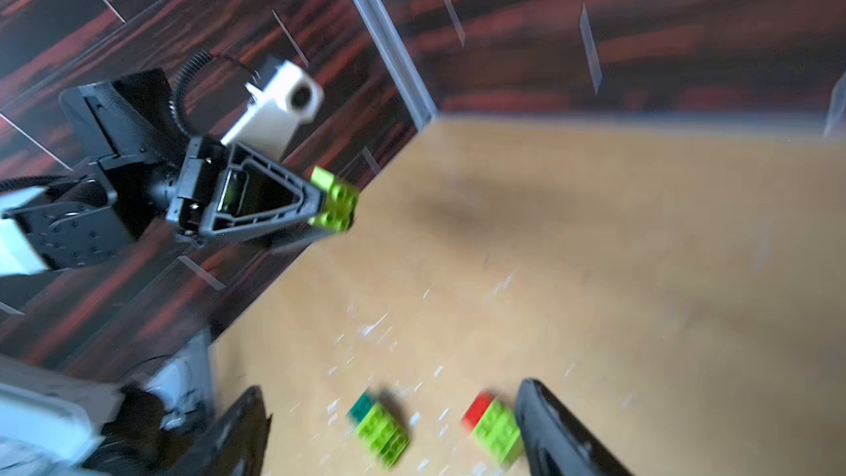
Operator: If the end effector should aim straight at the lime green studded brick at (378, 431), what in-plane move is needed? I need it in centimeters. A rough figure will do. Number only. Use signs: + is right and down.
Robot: [-1, +26]
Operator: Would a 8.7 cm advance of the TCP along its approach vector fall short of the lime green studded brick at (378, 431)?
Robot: yes
